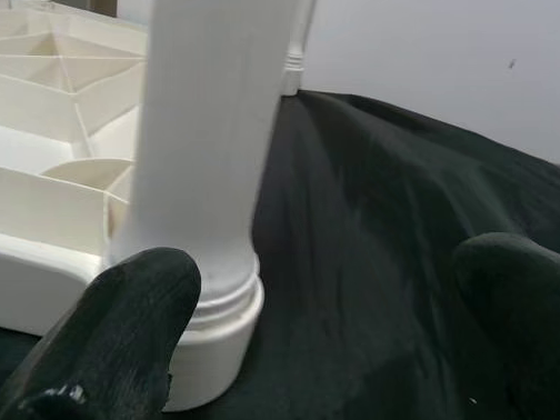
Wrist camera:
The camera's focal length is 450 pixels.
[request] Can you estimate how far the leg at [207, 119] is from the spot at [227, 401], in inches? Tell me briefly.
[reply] Best guess: 3.8 inches.
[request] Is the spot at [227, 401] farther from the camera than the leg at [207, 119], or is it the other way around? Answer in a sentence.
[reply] The spot at [227, 401] is the farther one.
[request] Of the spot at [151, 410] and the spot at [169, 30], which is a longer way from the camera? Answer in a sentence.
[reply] I think the spot at [169, 30].
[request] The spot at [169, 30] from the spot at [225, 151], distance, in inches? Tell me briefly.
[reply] About 1.1 inches.
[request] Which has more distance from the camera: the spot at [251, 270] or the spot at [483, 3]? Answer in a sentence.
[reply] The farther one is the spot at [483, 3].
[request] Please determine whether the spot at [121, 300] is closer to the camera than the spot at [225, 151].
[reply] yes
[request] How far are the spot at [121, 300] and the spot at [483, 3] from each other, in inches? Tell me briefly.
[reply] approx 23.4 inches
